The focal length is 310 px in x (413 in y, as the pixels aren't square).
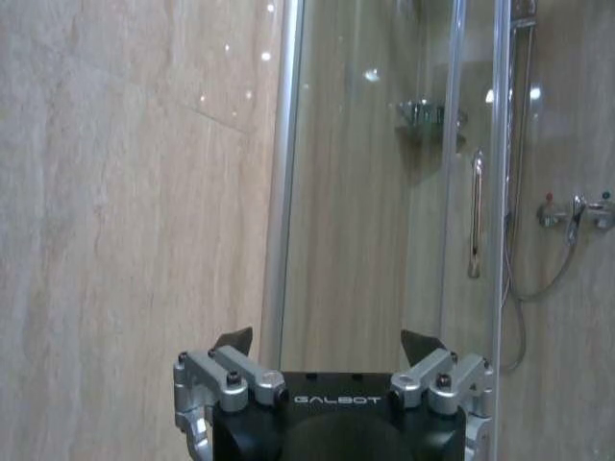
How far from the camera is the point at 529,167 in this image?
1.16 m

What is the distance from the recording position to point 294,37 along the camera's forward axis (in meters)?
0.75

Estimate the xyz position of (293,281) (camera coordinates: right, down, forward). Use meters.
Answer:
(-0.046, 0.093, 0.805)

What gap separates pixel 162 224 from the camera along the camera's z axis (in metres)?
0.56

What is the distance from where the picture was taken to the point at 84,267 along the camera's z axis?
1.532ft

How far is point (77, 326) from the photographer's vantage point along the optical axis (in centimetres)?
46.3

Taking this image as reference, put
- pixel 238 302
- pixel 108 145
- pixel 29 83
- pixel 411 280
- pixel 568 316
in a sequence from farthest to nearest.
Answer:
pixel 411 280
pixel 568 316
pixel 238 302
pixel 108 145
pixel 29 83

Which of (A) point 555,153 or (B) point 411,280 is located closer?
(A) point 555,153

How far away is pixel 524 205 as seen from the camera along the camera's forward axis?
116.0cm

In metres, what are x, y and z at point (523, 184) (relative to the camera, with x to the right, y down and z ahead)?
(0.797, -0.137, 1.164)

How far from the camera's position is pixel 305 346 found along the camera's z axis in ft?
2.85

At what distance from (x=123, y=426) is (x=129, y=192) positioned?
29.4cm

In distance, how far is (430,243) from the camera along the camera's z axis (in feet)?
4.45

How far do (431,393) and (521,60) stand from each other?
1398mm

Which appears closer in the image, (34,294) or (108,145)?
(34,294)

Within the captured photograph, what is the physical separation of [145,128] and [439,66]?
1.22m

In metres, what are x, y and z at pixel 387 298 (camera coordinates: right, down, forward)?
(0.314, 0.199, 1.280)

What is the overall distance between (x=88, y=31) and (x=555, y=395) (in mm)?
1465

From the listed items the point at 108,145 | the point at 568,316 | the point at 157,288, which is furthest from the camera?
the point at 568,316

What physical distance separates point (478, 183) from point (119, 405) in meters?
0.64

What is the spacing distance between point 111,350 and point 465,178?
2.005 ft

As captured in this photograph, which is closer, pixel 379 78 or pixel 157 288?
pixel 157 288

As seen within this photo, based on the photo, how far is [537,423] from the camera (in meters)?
1.08
